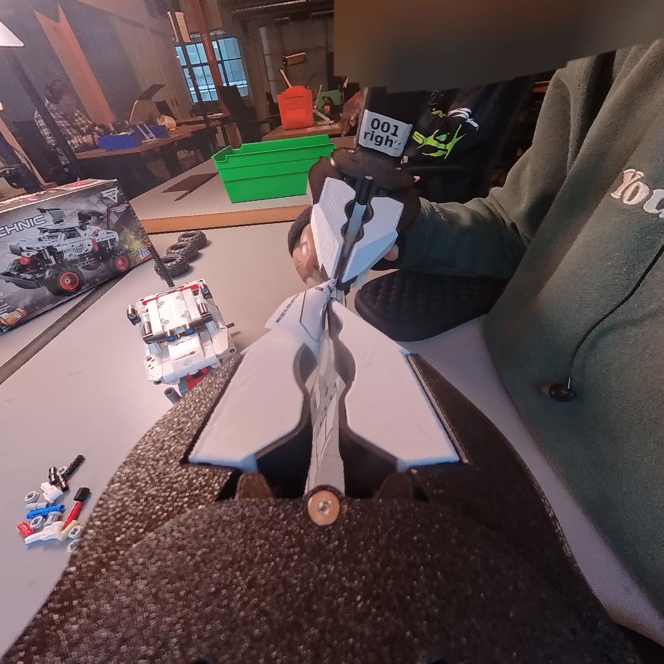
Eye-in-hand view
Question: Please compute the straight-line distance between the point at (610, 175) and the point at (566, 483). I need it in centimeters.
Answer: 22.5 cm.

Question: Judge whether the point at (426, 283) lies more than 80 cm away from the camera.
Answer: No.

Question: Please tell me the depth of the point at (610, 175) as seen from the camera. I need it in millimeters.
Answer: 205 mm.

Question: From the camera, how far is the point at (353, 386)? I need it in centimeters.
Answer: 8.5 cm.

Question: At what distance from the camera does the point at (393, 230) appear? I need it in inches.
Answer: 7.6 in.

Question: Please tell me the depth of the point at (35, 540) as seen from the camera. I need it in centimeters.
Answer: 19.8 cm.

